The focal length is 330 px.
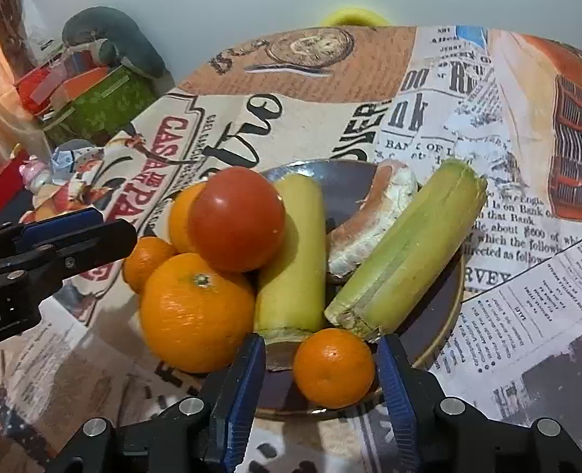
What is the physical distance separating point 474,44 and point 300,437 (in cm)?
46.9

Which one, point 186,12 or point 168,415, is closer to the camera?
point 168,415

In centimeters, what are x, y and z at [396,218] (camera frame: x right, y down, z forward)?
(5.9, -1.1, 18.1)

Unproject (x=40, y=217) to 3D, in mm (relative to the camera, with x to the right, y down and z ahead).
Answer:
(-300, -29, 313)

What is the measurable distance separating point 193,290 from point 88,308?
0.551 ft

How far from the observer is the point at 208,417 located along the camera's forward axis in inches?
2.84

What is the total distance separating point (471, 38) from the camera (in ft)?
1.138

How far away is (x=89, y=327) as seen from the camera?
0.232m

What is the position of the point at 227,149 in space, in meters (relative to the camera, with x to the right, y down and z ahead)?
(-0.068, -0.092, 0.340)

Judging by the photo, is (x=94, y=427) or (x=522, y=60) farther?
(x=522, y=60)

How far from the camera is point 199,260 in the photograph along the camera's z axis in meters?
0.165

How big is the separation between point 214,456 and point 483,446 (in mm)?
61

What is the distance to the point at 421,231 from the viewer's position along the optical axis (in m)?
0.150

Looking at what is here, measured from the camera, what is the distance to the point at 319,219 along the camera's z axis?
19.0 cm

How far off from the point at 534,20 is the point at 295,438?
134.0cm

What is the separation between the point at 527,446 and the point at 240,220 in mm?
133

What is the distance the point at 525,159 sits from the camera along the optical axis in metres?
0.218

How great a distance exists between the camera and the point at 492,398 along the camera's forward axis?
126 millimetres

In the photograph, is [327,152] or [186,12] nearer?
[327,152]

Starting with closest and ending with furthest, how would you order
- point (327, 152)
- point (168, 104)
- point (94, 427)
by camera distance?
point (94, 427), point (327, 152), point (168, 104)

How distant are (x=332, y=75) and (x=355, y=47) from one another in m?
0.083

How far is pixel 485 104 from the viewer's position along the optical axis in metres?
0.273

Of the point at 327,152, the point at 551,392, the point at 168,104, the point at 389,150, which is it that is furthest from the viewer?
the point at 168,104
